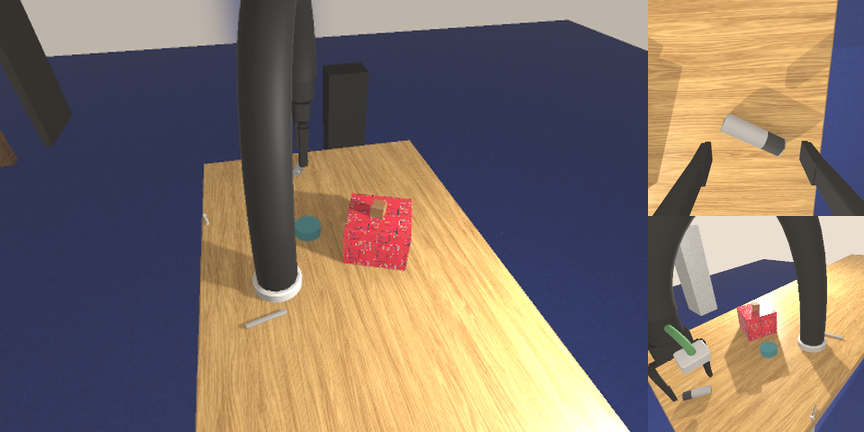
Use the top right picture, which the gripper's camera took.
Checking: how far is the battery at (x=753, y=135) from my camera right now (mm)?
175 millimetres from the camera.
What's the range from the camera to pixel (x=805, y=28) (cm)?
16.1 centimetres or so.
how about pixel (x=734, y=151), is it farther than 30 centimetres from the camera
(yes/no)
no
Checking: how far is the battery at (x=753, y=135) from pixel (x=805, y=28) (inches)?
Close to 4.5 inches.
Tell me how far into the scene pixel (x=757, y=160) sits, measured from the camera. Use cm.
Around 20.9 centimetres.
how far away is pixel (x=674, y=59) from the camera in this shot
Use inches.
About 6.6 inches from the camera.
